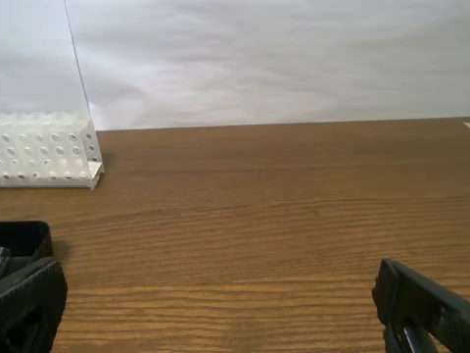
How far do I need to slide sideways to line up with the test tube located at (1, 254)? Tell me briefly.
About 0.236 meters left.

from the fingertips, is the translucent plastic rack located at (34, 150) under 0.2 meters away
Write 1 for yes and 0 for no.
0

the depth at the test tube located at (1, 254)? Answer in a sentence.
The test tube located at (1, 254) sits about 0.327 meters away.

